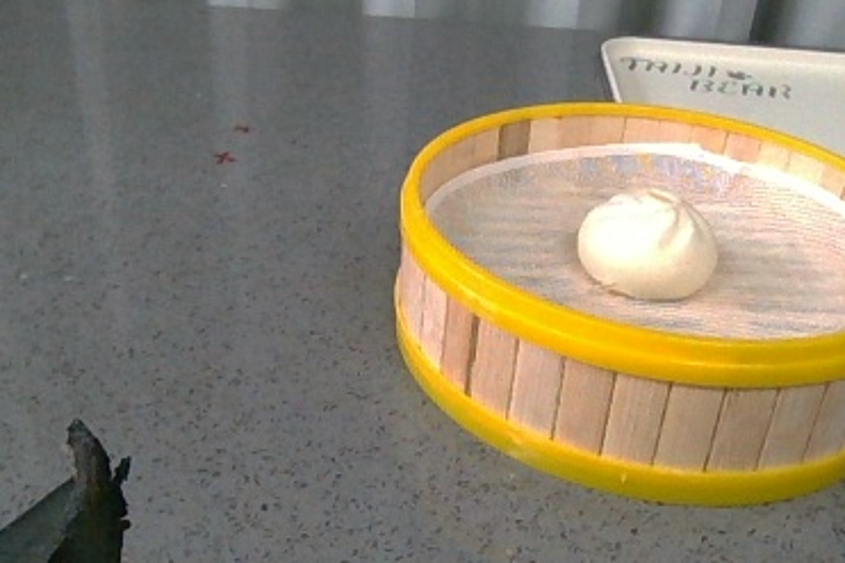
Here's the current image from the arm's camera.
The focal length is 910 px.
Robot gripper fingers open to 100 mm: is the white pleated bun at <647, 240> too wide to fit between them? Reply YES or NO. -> NO
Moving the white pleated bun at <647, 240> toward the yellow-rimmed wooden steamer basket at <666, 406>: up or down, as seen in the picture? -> Down
